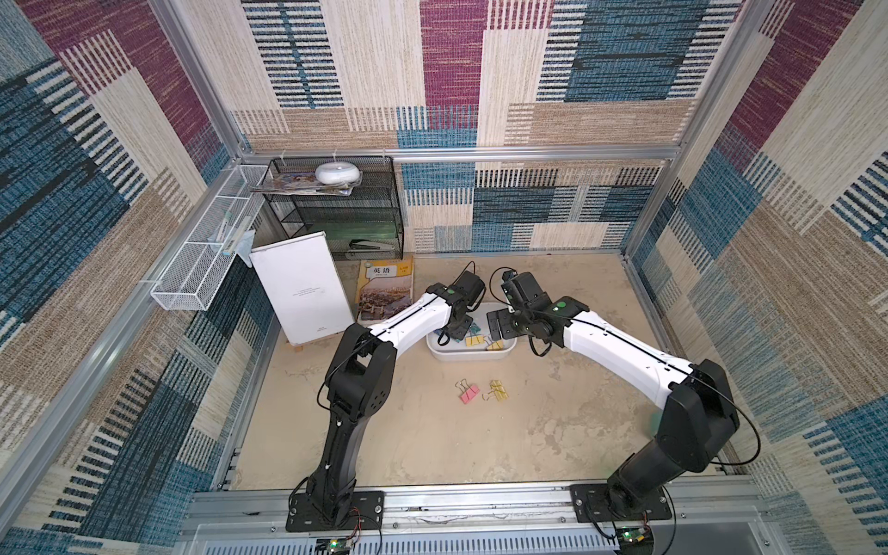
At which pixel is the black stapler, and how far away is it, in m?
(358, 243), 1.124 m
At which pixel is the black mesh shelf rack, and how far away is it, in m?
(364, 224), 1.115 m
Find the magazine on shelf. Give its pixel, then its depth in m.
(307, 183), 0.917 m
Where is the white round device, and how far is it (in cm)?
(338, 173), 87.7 cm
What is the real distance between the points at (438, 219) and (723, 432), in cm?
90.2
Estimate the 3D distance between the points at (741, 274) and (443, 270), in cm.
78.8
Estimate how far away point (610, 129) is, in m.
0.934
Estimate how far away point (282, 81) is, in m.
0.818
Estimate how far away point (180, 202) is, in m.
0.755
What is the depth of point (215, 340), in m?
0.856
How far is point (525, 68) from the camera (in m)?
0.806
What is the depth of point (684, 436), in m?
0.447
